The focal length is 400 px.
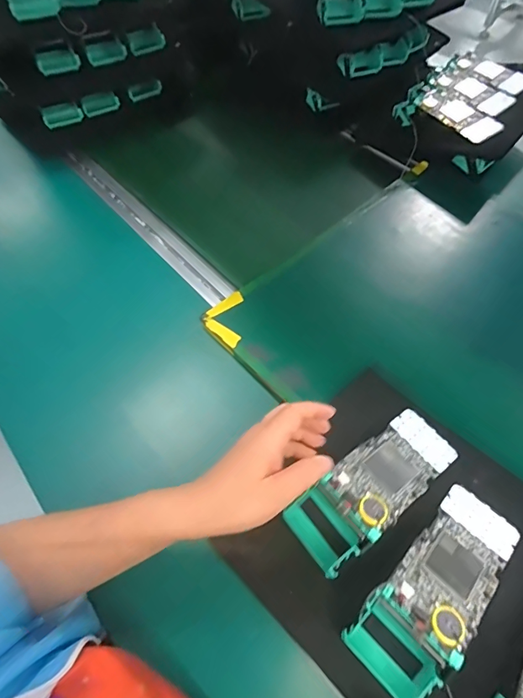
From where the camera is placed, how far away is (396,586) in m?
0.327

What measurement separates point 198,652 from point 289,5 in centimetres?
110.6

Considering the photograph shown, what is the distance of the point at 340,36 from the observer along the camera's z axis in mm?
759

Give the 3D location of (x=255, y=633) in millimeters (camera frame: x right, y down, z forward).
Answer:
(-5, 263, 372)

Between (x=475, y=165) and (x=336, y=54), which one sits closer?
(x=475, y=165)

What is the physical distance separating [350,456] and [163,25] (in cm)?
91.3

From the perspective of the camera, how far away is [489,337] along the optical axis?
67.2cm

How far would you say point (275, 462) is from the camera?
1.052 ft

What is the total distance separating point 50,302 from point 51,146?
454 millimetres

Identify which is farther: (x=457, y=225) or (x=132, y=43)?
(x=132, y=43)

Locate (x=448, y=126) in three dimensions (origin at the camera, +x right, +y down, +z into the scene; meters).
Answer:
(0.309, -0.367, 0.664)

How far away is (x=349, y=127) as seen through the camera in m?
0.803

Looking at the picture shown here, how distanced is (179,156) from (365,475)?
714 millimetres

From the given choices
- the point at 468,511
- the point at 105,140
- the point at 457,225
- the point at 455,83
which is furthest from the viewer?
the point at 105,140

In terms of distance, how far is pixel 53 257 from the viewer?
104.7cm

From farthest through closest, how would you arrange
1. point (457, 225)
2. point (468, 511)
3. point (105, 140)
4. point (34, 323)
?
1. point (34, 323)
2. point (105, 140)
3. point (457, 225)
4. point (468, 511)

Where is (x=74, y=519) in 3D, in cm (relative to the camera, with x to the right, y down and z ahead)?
(-15.5, 14.2, 33.5)

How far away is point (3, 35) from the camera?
72.6 cm

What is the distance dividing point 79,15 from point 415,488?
0.889 m

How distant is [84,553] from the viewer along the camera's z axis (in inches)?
12.65

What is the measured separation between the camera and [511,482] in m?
0.393

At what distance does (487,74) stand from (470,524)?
0.802 metres
